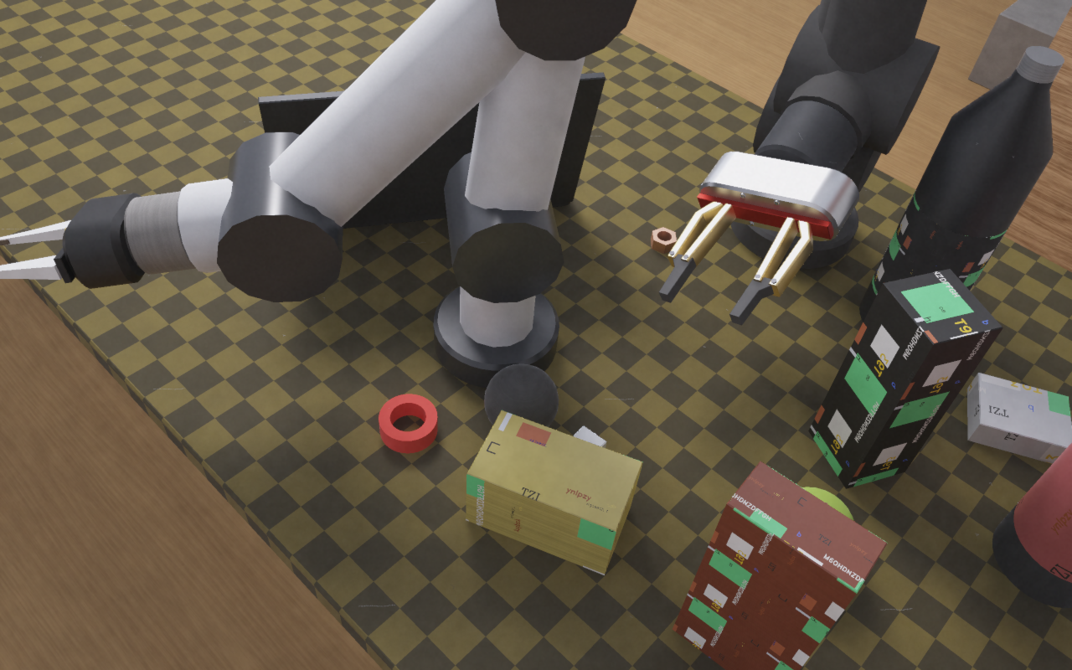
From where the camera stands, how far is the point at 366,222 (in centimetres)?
98.1

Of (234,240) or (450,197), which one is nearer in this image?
(234,240)

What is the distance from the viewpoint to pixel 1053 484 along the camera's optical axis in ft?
2.27

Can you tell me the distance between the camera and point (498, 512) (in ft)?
2.37

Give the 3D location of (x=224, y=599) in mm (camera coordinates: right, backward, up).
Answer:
(-487, -1400, -413)

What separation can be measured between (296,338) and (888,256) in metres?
0.59

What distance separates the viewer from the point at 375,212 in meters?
0.97

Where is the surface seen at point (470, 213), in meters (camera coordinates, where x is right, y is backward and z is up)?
(-0.053, -0.726, 0.099)

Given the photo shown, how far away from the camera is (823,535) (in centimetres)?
55.1

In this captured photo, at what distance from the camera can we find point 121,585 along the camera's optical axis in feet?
4.60

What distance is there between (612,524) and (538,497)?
61 mm

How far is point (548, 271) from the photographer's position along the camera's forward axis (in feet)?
2.47

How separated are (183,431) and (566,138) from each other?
468mm

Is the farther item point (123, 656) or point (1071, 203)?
point (1071, 203)

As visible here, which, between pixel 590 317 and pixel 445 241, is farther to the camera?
pixel 445 241

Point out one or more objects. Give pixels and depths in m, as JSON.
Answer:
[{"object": "nut", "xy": [660, 238], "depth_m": 1.005}]

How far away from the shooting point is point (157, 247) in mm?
690

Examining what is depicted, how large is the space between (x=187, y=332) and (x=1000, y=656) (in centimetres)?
76.8
